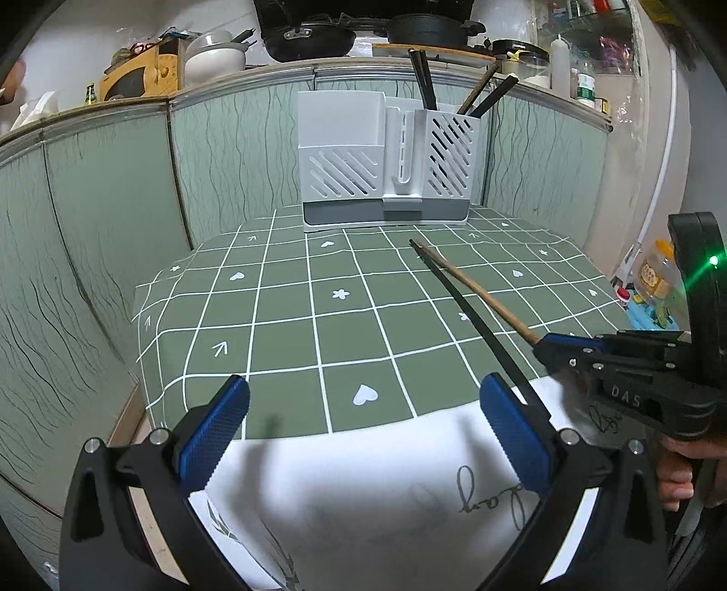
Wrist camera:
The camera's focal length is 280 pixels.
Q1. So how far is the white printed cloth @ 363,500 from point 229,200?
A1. Around 82.2cm.

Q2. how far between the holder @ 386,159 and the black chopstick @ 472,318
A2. Estimated: 22.7cm.

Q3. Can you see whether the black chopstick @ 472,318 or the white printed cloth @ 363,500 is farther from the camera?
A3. Farther: the black chopstick

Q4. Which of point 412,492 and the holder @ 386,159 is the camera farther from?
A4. The holder @ 386,159, I'd say.

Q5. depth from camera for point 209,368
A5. The camera is 16.9cm from point 209,368.

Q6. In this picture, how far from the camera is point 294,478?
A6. 11.6cm or so.

